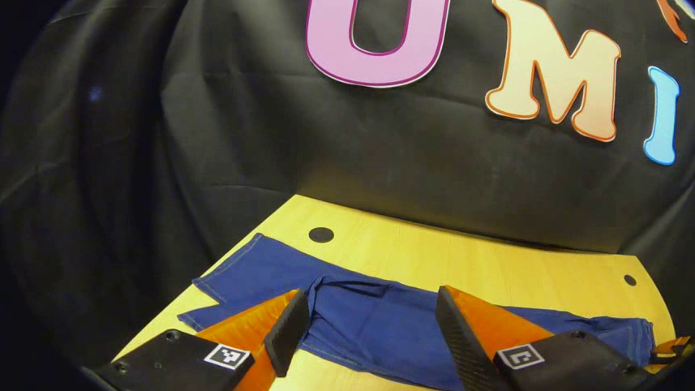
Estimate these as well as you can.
the yellow wooden table at (472, 267) camera depth ... 0.48 meters
point (457, 259) camera depth ... 0.50 meters
measured depth of point (434, 363) ... 0.28 meters
more distant: point (249, 88) or point (342, 363) ... Point (249, 88)
camera-nearest of point (421, 74) and point (469, 178) ... Point (421, 74)
point (450, 49) depth from viewpoint ... 0.36 meters
line length the yellow wooden table at (472, 267) to point (421, 74) ... 0.45 meters
